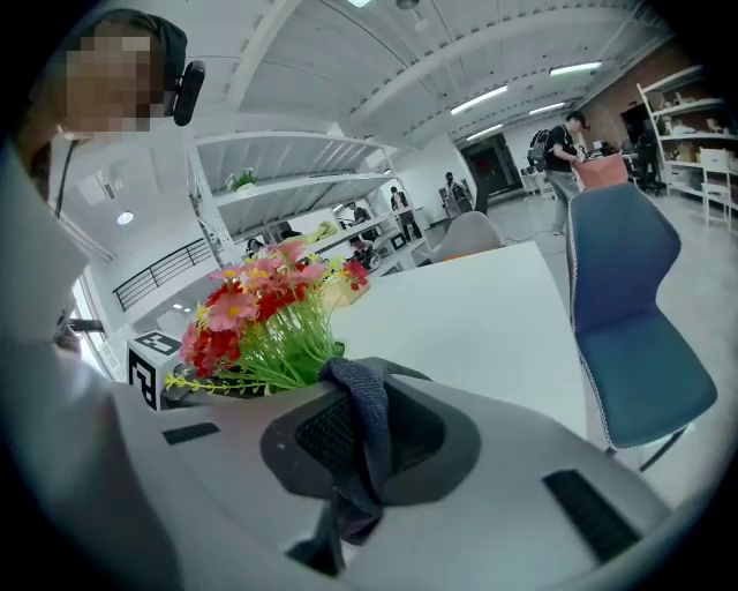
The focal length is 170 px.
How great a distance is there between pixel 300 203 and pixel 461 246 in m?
1.348

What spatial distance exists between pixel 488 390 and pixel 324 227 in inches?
46.59

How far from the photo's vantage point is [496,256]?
1.152 feet

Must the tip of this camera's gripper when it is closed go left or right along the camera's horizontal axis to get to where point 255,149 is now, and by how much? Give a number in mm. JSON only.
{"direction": "left", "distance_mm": 830}

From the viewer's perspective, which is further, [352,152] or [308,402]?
[352,152]

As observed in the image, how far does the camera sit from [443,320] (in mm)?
256

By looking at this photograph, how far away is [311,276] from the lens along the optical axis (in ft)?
0.408

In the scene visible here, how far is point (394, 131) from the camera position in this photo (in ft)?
10.531

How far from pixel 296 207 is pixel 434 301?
5.139 feet

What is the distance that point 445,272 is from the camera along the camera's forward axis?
0.413 m

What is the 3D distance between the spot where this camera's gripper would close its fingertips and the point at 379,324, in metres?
0.231

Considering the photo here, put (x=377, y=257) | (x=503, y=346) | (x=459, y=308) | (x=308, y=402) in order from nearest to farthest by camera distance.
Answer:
1. (x=308, y=402)
2. (x=503, y=346)
3. (x=459, y=308)
4. (x=377, y=257)

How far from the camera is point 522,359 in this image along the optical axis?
0.436 ft

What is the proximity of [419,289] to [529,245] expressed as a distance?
0.284 meters

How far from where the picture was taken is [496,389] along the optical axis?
124 millimetres

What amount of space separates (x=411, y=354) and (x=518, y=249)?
13.55 inches

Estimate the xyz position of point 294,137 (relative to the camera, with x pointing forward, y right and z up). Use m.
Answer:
(0.982, -0.598, 1.125)

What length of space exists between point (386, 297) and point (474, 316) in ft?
0.824

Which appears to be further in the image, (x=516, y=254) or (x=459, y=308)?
(x=516, y=254)

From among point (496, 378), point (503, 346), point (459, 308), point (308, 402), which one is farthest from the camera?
point (459, 308)

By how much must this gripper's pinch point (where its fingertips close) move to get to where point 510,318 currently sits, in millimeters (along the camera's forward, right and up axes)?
(82, 179, 16)

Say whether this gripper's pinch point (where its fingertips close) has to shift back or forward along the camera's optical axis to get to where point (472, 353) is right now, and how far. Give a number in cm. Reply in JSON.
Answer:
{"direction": "forward", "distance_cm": 6.7}

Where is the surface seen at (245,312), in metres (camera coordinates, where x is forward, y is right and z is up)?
(0.095, -0.082, -0.014)

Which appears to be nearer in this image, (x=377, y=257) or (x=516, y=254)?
(x=516, y=254)

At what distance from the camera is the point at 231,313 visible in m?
0.092

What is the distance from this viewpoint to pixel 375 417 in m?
0.082

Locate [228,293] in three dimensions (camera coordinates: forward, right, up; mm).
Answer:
(99, -100, -3)
